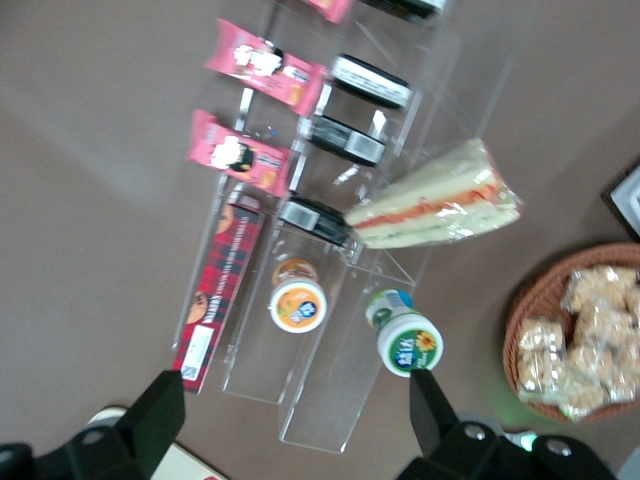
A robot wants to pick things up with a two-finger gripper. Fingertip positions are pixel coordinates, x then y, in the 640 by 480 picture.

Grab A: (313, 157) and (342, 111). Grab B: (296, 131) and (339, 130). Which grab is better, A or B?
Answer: A

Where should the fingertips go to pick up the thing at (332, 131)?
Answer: [[331, 164], [352, 117]]

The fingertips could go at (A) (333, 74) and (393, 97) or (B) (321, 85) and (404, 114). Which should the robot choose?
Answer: B

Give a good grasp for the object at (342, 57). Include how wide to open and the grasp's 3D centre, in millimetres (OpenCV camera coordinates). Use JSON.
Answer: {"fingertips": [[357, 111], [377, 61]], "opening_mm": 51, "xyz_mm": [43, -154, 385]}

